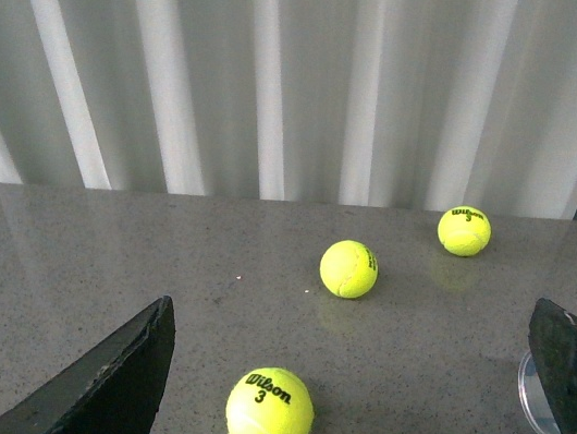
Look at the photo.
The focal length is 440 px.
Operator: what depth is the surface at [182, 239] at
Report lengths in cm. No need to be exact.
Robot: About 61cm
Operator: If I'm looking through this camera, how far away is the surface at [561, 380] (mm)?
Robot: About 85mm
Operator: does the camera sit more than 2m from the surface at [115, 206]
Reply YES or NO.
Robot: NO
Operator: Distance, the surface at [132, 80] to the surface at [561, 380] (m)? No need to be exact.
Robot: About 0.69m
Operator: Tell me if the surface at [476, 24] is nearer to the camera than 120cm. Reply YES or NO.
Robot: YES
